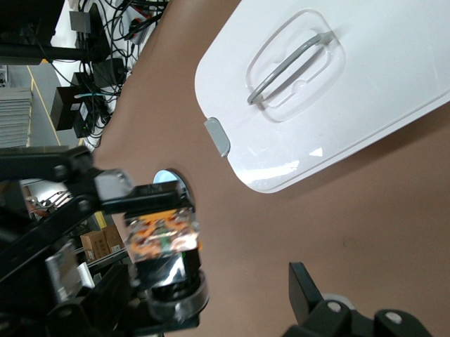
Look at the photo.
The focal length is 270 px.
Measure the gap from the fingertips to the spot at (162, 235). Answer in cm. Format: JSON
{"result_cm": 5.3}
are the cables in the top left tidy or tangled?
tangled and messy
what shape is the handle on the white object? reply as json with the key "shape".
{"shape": "curved bar, like a shallow arch"}
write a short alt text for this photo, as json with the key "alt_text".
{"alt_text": "view from a robot's camera of a brown surface with a white, round-cornered object that has a metal handle, and black robot parts in the foreground"}
